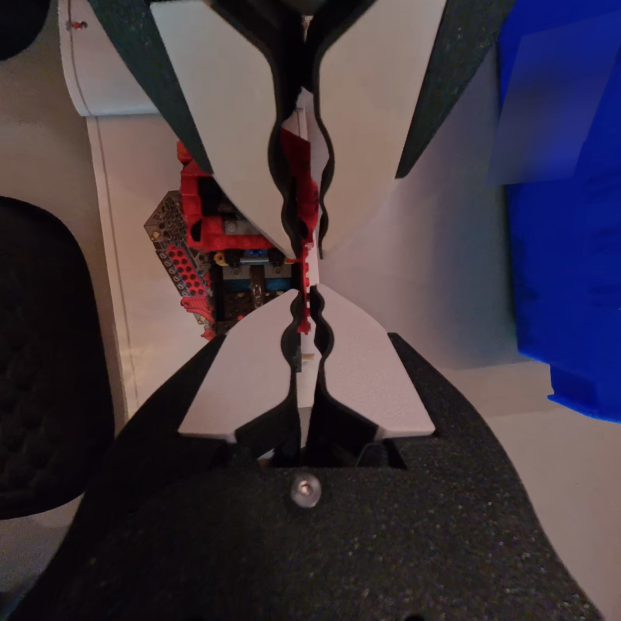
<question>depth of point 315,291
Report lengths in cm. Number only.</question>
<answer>11.9</answer>
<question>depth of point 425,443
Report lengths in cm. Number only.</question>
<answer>6.1</answer>
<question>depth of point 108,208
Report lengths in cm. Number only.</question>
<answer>15.6</answer>
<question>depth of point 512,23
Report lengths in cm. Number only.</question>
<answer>14.7</answer>
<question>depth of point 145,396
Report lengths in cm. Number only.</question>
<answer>16.4</answer>
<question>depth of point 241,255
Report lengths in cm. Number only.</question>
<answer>14.6</answer>
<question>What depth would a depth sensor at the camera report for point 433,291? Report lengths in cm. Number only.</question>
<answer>17.2</answer>
